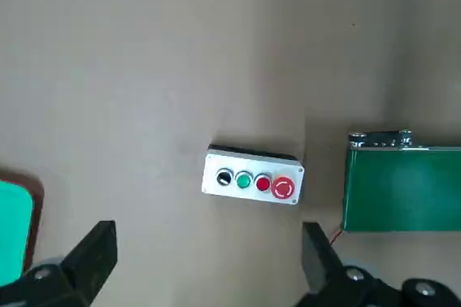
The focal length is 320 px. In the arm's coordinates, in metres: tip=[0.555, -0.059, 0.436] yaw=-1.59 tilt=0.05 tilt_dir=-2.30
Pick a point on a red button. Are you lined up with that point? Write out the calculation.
Red button: at (284, 187)
Where the gripper would land: (219, 115)
Error right in the picture ~ 0.107 m
Error up in the picture ~ -0.110 m
Picture right, in the arm's axes = (cos(yaw), sin(yaw)) = (cos(-1.59), sin(-1.59)) = (-0.019, -1.000)
Picture up, in the arm's axes = (-sin(yaw), cos(yaw)) = (1.000, -0.019)
Move = error right * picture right + error up * picture up = 0.107 * (-0.019, -1.000) + (-0.110) * (1.000, -0.019) = (-0.112, -0.105) m
Target = tip + move = (0.555, -0.059) + (-0.112, -0.105) = (0.443, -0.164) m
Distance to move = sqrt((-0.112)**2 + (-0.105)**2) = 0.154 m
Lined up (within 0.02 m)? 0.154 >= 0.02, so no
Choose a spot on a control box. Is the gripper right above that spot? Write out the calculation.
Control box: at (241, 173)
Where the gripper would land: (219, 115)
Error right in the picture ~ 0.038 m
Error up in the picture ~ -0.090 m
Picture right, in the arm's axes = (cos(yaw), sin(yaw)) = (cos(-1.59), sin(-1.59)) = (-0.019, -1.000)
Picture up, in the arm's axes = (-sin(yaw), cos(yaw)) = (1.000, -0.019)
Move = error right * picture right + error up * picture up = 0.038 * (-0.019, -1.000) + (-0.090) * (1.000, -0.019) = (-0.091, -0.036) m
Target = tip + move = (0.555, -0.059) + (-0.091, -0.036) = (0.464, -0.095) m
Distance to move = sqrt((-0.091)**2 + (-0.036)**2) = 0.098 m
Lined up (within 0.02 m)? 0.098 >= 0.02, so no
